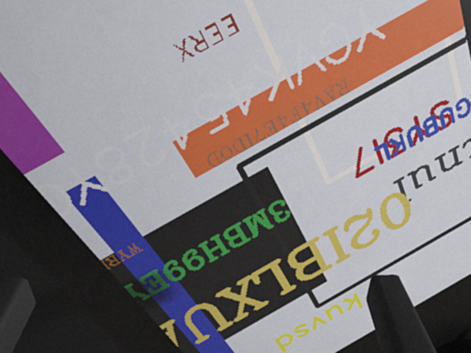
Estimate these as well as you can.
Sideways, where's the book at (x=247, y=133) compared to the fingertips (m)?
right 0.012 metres
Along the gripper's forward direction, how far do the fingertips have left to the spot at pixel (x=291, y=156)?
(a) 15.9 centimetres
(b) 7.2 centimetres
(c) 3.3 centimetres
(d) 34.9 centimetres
c
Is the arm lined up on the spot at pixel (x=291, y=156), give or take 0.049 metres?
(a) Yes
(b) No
a
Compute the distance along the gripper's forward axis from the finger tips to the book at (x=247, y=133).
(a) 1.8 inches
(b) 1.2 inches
b
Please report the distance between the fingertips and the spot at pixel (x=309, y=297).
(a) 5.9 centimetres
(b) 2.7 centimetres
a
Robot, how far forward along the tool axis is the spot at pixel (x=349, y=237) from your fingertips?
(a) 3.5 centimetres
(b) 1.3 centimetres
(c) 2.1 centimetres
a
